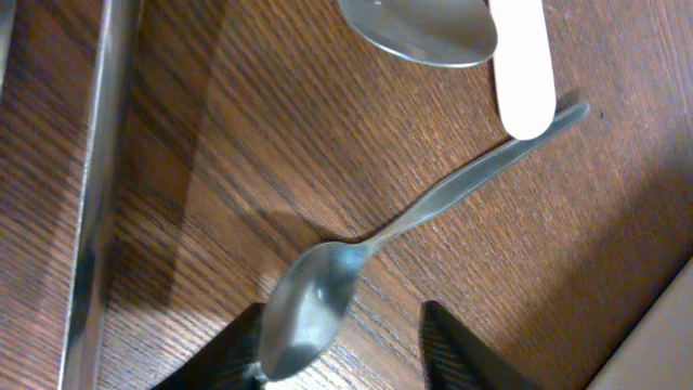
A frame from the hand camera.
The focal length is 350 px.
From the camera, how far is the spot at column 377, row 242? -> Roughly 111 millimeters.
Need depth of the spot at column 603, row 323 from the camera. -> I'd estimate 165 millimeters.
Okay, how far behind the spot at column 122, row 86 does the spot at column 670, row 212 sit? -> Close to 89 millimeters.
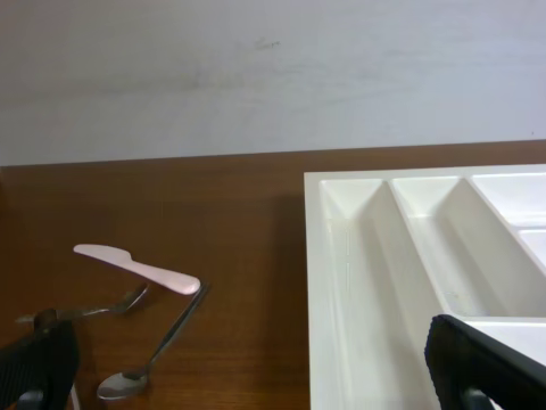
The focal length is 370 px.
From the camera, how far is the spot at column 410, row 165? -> Roughly 544 millimeters.
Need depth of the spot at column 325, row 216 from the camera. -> I'd estimate 373 millimeters.
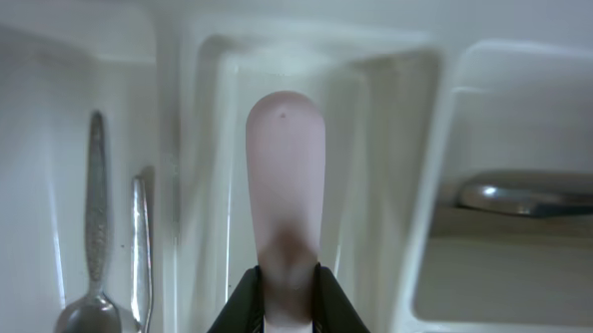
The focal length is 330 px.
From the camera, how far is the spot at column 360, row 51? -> Roughly 143 millimeters.
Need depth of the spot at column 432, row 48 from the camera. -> I'd estimate 141 millimeters.
